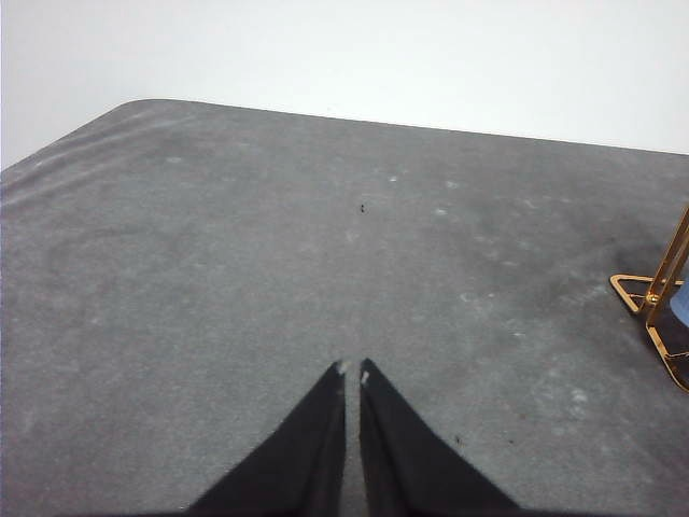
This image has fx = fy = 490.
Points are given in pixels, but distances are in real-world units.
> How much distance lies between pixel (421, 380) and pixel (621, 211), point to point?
That's roughly 35.5 centimetres.
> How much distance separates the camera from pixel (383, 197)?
The camera is 50.1 centimetres from pixel (383, 197).
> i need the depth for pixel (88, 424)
Roughly 24.8 centimetres from the viewpoint.
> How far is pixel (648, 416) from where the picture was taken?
Around 28.3 centimetres.
